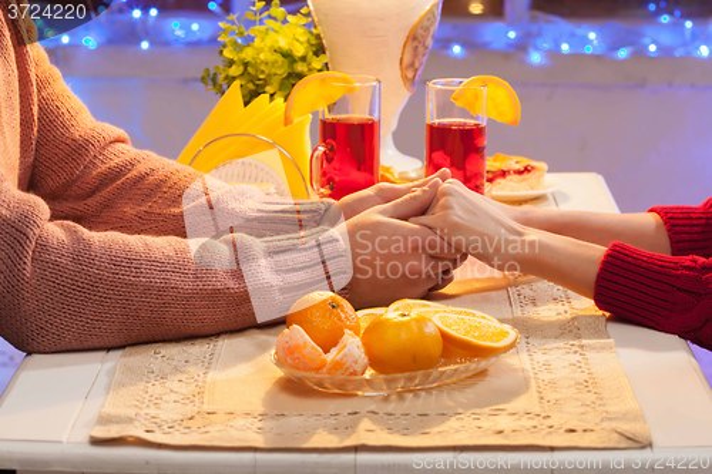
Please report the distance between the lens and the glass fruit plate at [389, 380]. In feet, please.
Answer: 4.8 feet
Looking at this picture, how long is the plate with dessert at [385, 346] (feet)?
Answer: 0.7 feet
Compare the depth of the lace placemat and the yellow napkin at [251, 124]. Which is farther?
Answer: the yellow napkin
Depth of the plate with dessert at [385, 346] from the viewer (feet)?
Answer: 4.9 feet
